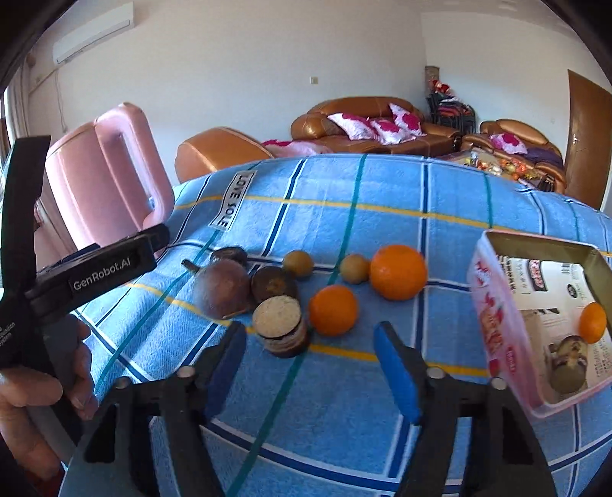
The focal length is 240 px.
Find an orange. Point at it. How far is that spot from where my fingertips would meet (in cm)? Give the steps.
Where the fingertips would meet: pixel (310, 328), depth ≈ 12.9 cm
Orange: pixel (398, 270), depth ≈ 16.2 cm
Ahead = object depth - fingertip depth = 16.2 - 12.9 = 3.3 cm
Right of the fingertips ≈ 6.4 cm
Down from the fingertips ≈ -3.2 cm
Total distance = √(ahead² + right² + down²) = √(3.3² + 6.4² + (-3.2)²) = 7.9 cm
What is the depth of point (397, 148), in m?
1.832
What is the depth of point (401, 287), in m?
0.162
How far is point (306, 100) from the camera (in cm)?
207.2
